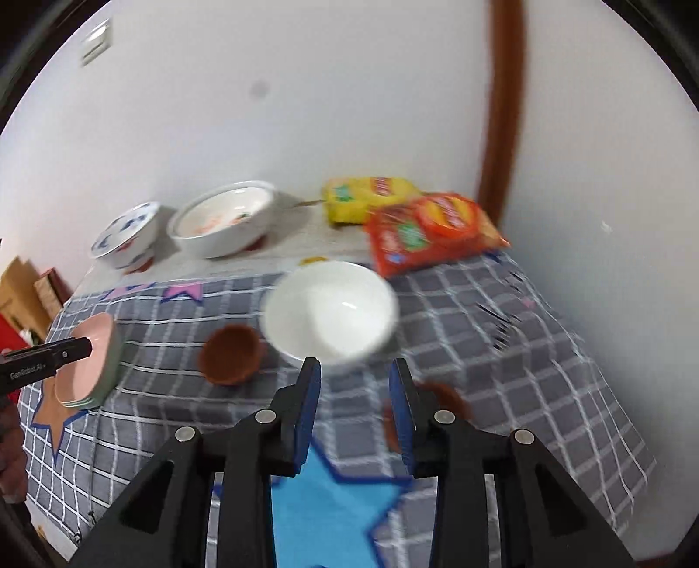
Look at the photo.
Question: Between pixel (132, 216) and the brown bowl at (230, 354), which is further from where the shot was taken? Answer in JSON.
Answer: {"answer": "pixel (132, 216)"}

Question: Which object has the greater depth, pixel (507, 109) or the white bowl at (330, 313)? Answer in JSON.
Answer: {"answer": "pixel (507, 109)"}

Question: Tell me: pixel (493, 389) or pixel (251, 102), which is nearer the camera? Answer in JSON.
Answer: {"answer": "pixel (493, 389)"}

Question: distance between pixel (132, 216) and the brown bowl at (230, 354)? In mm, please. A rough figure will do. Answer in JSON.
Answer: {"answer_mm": 463}

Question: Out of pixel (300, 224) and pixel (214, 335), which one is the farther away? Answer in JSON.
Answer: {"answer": "pixel (300, 224)"}

